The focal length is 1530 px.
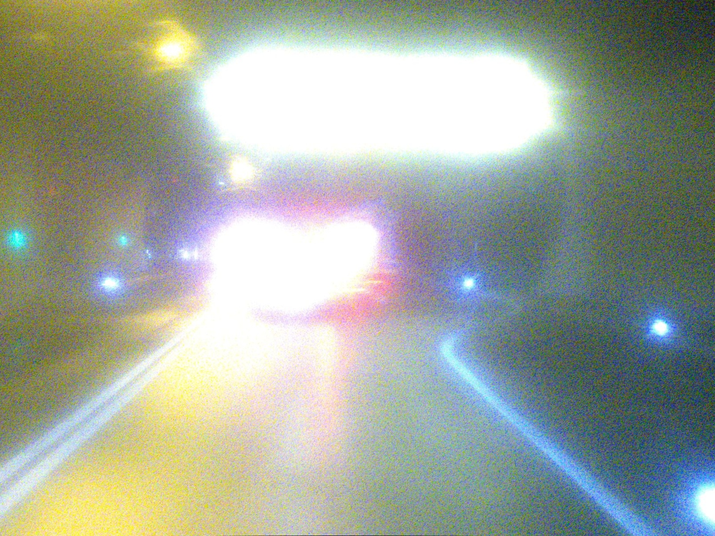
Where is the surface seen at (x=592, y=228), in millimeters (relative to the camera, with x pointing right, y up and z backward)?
(5796, 982, -37791)

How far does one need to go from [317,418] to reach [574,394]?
637cm

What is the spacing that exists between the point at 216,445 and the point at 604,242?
10778mm

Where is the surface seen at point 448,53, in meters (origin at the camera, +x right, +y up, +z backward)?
(2.25, 5.26, -37.81)

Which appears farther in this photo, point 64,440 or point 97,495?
point 64,440

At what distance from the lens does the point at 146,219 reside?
37.7 meters

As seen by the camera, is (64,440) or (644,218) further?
(644,218)

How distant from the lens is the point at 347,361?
3801 centimetres

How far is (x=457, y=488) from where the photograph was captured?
37798 millimetres

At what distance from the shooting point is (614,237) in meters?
37.9

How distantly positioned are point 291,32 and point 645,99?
8.81 meters

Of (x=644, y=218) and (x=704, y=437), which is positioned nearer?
(x=704, y=437)

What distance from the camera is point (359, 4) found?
3757cm

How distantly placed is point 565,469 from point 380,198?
27895 mm

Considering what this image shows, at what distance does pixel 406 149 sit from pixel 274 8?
15.5ft

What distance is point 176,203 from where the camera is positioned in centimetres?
3774

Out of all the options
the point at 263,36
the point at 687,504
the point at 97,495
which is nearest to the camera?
the point at 687,504

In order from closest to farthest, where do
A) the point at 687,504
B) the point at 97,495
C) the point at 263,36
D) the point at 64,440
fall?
1. the point at 687,504
2. the point at 97,495
3. the point at 64,440
4. the point at 263,36

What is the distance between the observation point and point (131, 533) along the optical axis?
7.98m

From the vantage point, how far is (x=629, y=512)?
866cm

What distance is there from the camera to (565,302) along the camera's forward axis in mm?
37981

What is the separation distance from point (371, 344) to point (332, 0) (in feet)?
27.8

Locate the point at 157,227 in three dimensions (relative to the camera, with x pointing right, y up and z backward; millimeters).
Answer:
(-4948, 989, -37787)
